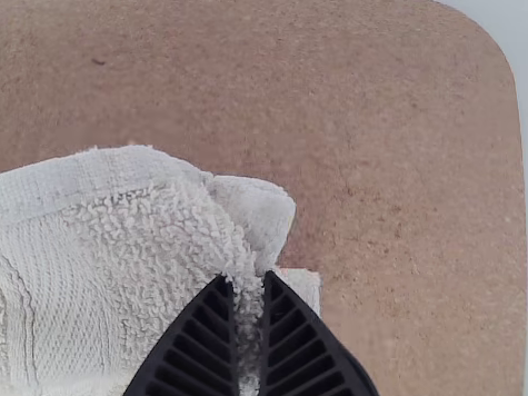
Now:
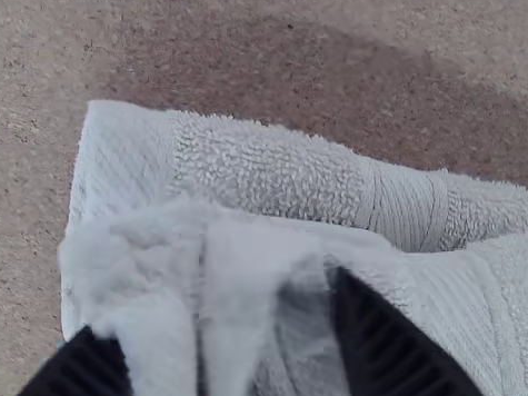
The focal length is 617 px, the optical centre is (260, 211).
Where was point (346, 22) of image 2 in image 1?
out of view
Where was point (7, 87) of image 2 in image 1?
out of view
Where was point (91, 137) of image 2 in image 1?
out of view
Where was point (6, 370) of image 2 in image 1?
out of view
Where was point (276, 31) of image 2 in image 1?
out of view
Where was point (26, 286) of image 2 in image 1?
out of view
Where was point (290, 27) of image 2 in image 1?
out of view
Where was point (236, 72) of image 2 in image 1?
out of view
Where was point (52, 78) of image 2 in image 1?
out of view
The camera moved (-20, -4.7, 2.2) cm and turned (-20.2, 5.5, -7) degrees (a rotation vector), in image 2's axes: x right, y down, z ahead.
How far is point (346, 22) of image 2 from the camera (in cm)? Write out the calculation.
Same point in image 1: out of view, so can't triangulate
Depth ≈ 16.2 cm
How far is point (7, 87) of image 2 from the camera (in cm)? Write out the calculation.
Same point in image 1: out of view, so can't triangulate
Depth ≈ 14.8 cm
